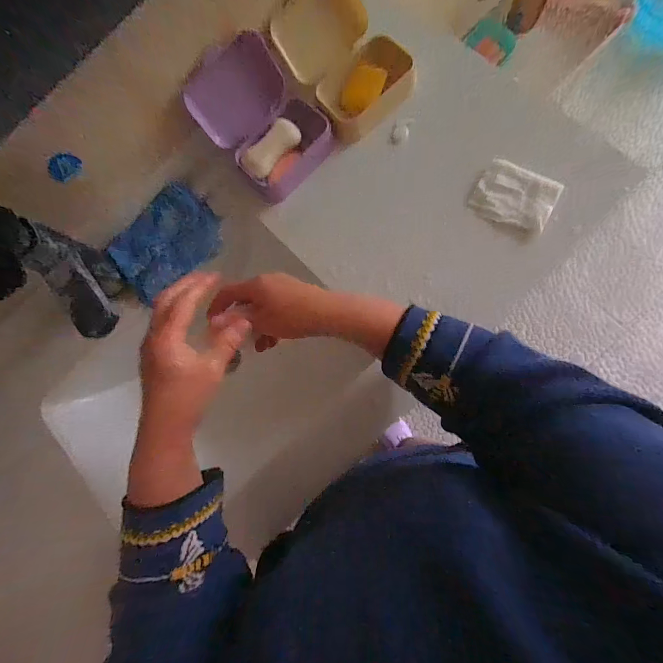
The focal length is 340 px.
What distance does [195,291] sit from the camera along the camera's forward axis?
29.3 centimetres

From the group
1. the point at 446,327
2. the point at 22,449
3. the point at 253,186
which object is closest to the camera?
the point at 446,327

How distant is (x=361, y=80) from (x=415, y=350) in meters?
0.412

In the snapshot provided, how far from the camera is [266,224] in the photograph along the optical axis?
1.575ft

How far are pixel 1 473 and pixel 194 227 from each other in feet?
1.831

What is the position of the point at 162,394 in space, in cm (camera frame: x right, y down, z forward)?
(-14.2, 5.3, 28.2)

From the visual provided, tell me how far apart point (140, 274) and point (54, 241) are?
0.366 ft

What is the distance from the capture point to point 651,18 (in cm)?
123.5

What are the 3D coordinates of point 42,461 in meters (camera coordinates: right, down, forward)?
(-0.560, 0.252, 0.652)

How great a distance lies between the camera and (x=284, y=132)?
0.476 m

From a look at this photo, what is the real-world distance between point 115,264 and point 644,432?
59.9cm

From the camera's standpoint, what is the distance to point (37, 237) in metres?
0.370

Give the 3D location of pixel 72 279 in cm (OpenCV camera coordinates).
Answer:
(-30.2, -6.1, 39.3)

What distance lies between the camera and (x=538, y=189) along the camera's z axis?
1.387 feet

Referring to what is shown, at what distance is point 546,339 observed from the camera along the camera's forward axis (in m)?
1.178

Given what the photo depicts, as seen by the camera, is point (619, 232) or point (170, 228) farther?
point (619, 232)

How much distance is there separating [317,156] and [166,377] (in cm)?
36.7

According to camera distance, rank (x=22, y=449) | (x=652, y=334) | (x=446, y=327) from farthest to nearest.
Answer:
(x=652, y=334) > (x=22, y=449) > (x=446, y=327)

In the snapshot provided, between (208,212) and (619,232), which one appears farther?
(619,232)

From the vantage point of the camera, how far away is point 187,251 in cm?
50.0

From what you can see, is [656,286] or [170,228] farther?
[656,286]

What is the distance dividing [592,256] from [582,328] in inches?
10.58

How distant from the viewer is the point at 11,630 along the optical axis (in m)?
0.505
